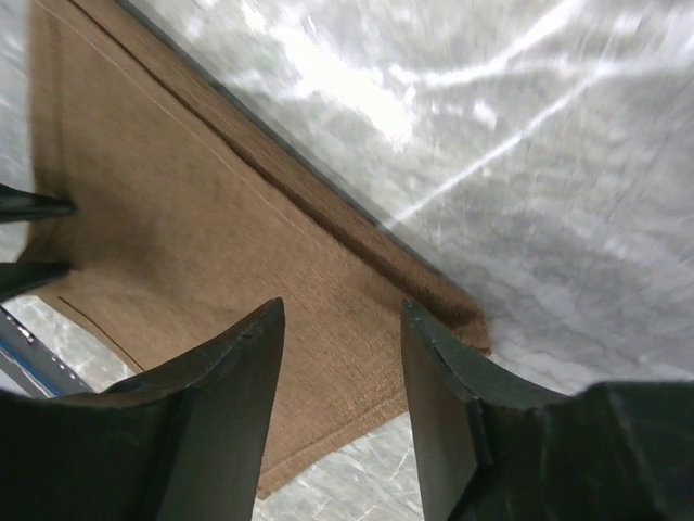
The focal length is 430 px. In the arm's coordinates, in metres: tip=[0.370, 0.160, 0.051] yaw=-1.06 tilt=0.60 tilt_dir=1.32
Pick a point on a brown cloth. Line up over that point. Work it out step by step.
Brown cloth: pixel (201, 223)
Spot straight below the gripper: (376, 273)
Error right in the image ≈ -0.091 m
Error up in the image ≈ 0.007 m
Image right, in the arm's axes = (cos(yaw), sin(yaw)) = (cos(-1.06), sin(-1.06)) = (0.489, -0.872)
Image up, in the arm's axes = (-sin(yaw), cos(yaw)) = (0.872, 0.489)
Move = error right · image right + error up · image up = -0.091 · (0.489, -0.872) + 0.007 · (0.872, 0.489) = (-0.038, 0.083) m
New position = tip + move = (0.370, 0.160) + (-0.038, 0.083) = (0.332, 0.243) m
Distance to move = √((-0.038)² + 0.083²) = 0.091 m
Lined up before moving (within 0.02 m)? 0.091 ≥ 0.02, so no
